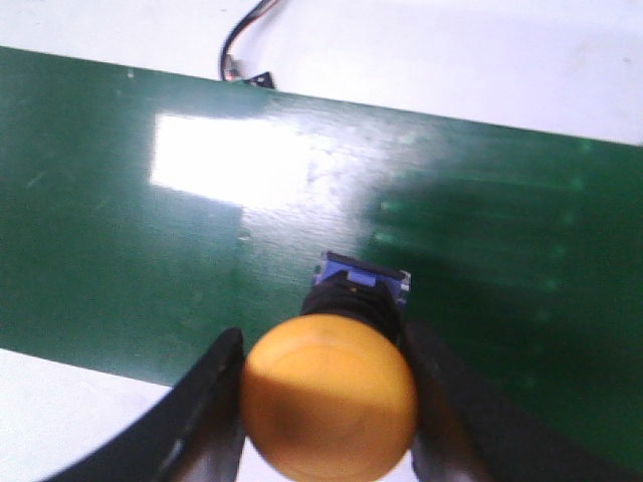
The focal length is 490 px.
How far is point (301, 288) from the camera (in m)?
0.229
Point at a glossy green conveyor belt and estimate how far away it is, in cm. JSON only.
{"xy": [173, 205], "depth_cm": 23.6}
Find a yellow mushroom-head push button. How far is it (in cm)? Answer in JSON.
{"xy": [329, 397], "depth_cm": 9.2}
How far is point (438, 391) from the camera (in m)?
0.084
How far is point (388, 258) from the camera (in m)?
0.222
